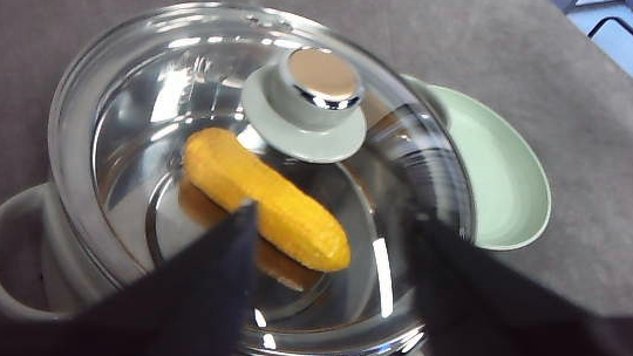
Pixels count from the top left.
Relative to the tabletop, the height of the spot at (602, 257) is 0 millimeters.
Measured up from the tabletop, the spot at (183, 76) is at 111 millimeters.
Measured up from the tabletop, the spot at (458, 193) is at 127 millimeters.
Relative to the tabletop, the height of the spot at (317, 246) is 114 millimeters.
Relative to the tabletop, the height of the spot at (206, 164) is 118 millimeters.
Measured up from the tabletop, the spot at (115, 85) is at 125 millimeters.
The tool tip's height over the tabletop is 260 millimeters.
